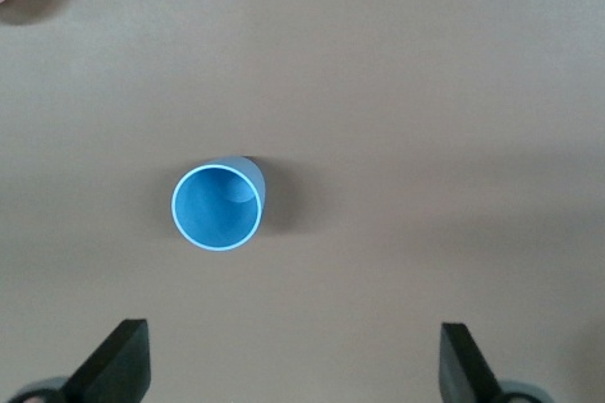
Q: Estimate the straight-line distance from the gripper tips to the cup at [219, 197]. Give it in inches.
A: approx. 14.7 in
